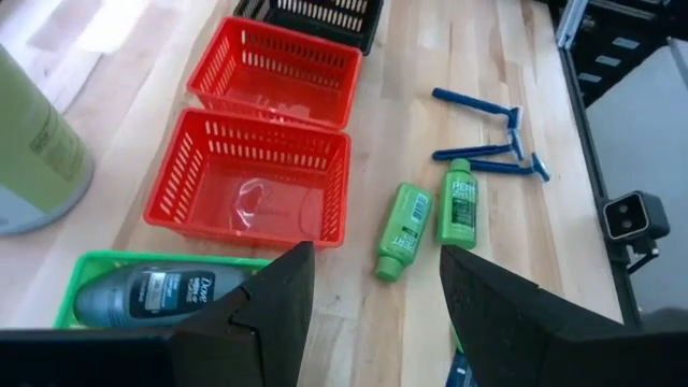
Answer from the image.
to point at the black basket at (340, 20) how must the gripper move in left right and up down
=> Left by 0.021 m and up by 0.118 m
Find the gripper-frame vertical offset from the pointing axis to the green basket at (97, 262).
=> Down by 0.070 m
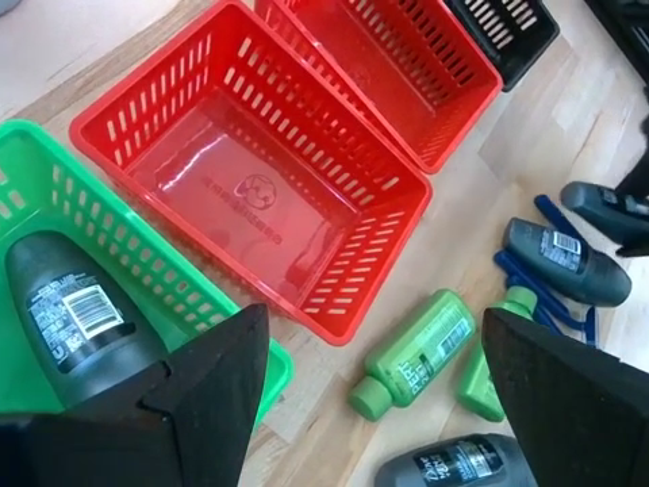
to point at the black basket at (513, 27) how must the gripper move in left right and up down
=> Right by 0.141 m and up by 0.106 m
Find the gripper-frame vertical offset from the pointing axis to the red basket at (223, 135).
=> Up by 0.029 m
